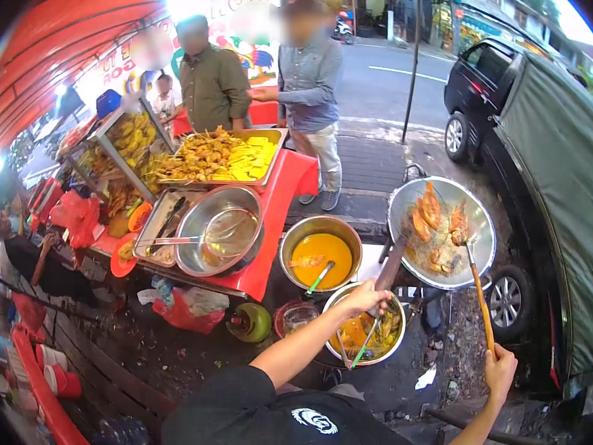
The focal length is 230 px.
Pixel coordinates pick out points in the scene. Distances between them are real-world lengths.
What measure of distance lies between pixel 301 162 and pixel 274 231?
34.8 cm

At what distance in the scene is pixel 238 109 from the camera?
1.20 meters

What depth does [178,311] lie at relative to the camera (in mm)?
981

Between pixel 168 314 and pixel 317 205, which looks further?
pixel 317 205

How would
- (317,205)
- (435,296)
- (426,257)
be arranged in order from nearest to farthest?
(426,257) → (435,296) → (317,205)

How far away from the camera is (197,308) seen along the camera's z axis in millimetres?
959

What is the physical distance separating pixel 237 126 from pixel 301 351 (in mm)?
1243

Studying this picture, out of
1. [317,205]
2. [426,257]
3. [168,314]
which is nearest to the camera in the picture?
[426,257]

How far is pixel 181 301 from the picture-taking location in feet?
3.16

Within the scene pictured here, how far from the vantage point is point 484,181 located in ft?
5.97

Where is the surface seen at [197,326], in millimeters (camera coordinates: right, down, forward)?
(-549, 566, 1069)

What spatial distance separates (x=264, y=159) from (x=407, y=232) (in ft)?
2.06

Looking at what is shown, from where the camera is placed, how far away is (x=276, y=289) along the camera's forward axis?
1.49 meters

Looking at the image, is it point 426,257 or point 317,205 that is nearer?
point 426,257

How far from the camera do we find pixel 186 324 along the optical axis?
1024mm

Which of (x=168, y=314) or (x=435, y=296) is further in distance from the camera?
(x=435, y=296)

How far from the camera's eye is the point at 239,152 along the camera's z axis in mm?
864

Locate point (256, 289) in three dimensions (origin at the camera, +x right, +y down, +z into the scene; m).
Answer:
(-0.135, 0.224, 0.736)

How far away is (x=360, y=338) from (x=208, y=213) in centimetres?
77.6

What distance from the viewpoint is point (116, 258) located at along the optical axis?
805 millimetres

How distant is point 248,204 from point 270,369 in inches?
21.91

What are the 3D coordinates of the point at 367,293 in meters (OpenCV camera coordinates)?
(0.158, 0.158, 0.474)

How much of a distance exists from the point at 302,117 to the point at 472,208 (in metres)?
1.05
